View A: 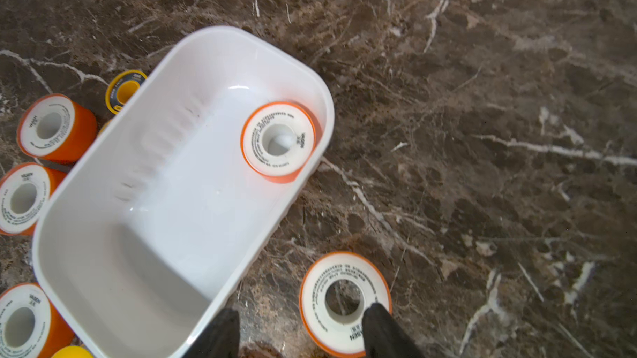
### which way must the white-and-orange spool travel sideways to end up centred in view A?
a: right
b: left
a

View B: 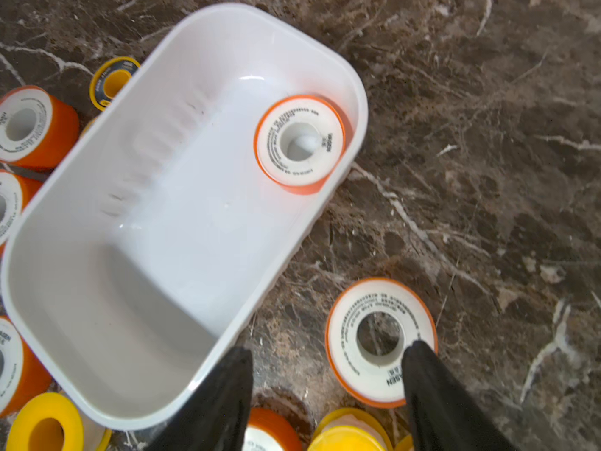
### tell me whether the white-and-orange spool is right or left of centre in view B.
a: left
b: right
a

